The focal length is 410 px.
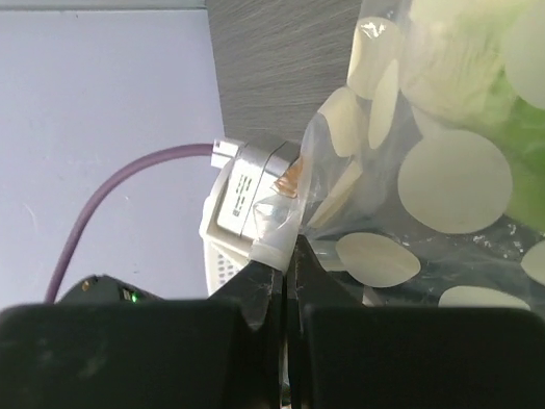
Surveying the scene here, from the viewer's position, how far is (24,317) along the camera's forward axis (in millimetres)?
35

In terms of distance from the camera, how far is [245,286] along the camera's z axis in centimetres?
9.1

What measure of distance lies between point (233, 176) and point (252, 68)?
14.52 inches

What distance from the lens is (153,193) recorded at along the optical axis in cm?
70.1

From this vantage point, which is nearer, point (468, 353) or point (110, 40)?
point (468, 353)

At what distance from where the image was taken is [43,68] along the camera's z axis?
596mm

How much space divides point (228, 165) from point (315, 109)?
240mm

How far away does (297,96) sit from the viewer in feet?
1.384

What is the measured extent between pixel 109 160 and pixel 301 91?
0.383 meters

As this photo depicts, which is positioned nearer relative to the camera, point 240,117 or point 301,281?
point 301,281

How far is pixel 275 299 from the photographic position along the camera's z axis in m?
0.086

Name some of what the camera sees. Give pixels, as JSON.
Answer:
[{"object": "zip-top bag", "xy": [461, 181]}]

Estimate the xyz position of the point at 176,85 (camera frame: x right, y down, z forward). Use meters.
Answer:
(-0.160, -0.198, 0.680)

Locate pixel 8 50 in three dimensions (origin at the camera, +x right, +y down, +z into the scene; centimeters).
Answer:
(-36.6, -21.4, 57.5)

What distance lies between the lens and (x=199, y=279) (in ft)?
2.528

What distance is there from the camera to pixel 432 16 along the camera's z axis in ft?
0.610

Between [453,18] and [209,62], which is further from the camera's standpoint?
[209,62]

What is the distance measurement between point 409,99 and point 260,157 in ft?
0.263
